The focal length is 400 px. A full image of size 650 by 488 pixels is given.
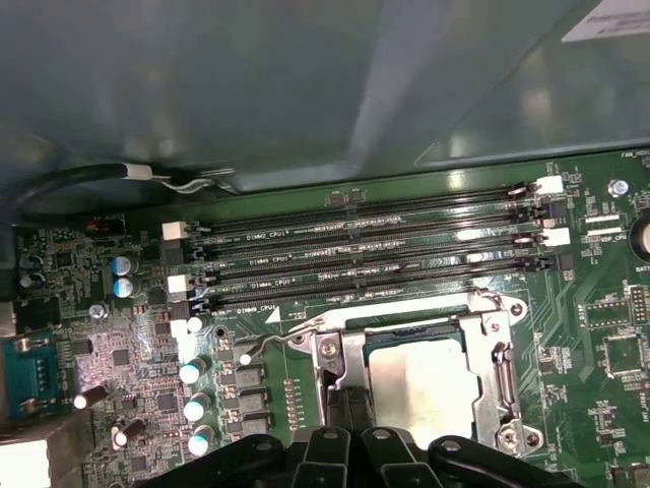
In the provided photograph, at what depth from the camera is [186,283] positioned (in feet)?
0.504

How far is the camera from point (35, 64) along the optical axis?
6.5 cm

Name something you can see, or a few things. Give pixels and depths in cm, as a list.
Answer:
- metal panel (254, 81): 8.0 cm
- green motherboard (600, 336): 17.5 cm

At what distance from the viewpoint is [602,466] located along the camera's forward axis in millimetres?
173

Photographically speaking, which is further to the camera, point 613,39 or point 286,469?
point 286,469

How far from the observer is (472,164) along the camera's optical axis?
172mm

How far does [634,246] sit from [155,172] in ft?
0.653

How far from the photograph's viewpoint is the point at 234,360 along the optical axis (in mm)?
170

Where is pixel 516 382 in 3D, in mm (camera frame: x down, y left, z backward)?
(56, -81, -168)

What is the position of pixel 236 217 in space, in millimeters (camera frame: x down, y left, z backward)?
(-14, 37, -172)

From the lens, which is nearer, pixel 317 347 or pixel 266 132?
pixel 266 132

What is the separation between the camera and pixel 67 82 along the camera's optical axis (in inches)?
2.83

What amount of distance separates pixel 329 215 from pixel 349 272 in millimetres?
26

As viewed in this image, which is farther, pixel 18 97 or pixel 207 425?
pixel 207 425

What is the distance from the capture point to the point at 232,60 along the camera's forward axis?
2.81 inches

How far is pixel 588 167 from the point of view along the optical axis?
176 millimetres

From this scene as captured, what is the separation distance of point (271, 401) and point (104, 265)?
9.2cm

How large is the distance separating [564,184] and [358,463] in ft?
0.481
